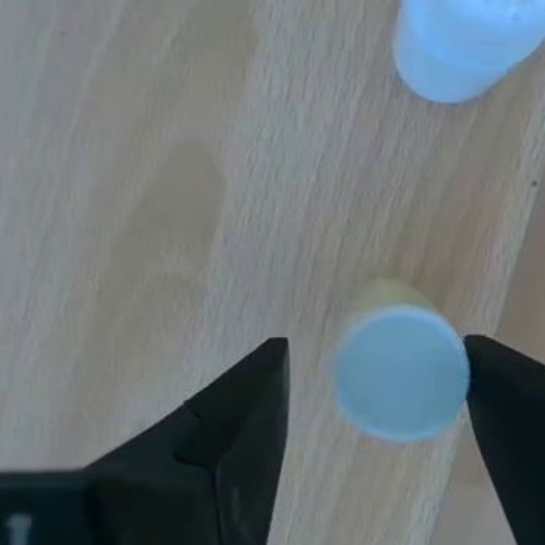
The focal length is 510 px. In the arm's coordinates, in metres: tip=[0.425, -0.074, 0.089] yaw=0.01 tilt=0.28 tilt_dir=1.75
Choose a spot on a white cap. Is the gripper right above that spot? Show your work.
White cap: at (402, 372)
Spot straight below the gripper: (380, 362)
Gap right in the picture ~ 0.004 m
Gap up in the picture ~ 0.001 m
Picture right, in the arm's axes = (cos(yaw), sin(yaw)) = (cos(0.01), sin(0.01)) = (1.000, 0.010)
Picture up, in the arm's axes = (-sin(yaw), cos(yaw)) = (-0.010, 1.000)
Move = gap right * picture right + gap up * picture up = 0.004 * (1.000, 0.010) + 0.001 * (-0.010, 1.000) = (0.004, 0.001) m
Goal = tip + move = (0.425, -0.074) + (0.004, 0.001) = (0.429, -0.073) m
Distance to move = sqrt(0.004**2 + 0.001**2) = 0.004 m
Lined up (within 0.02 m)? 0.004 < 0.02, so yes
